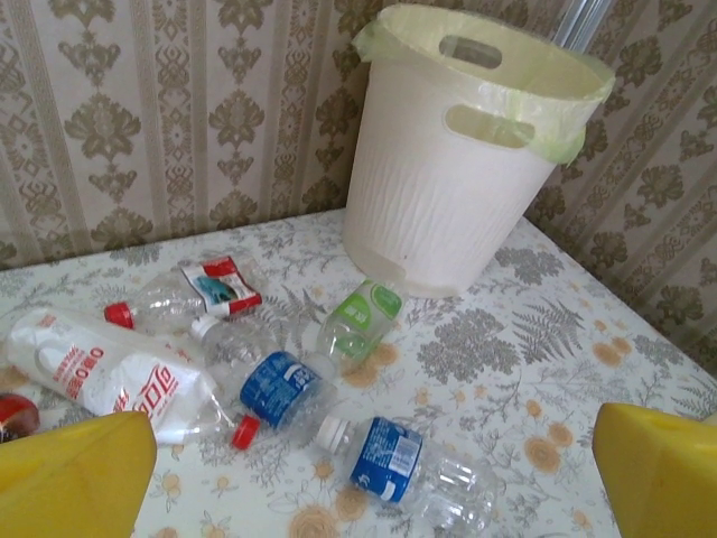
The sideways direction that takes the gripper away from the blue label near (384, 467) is left.
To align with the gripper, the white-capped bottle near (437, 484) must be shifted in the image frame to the left.
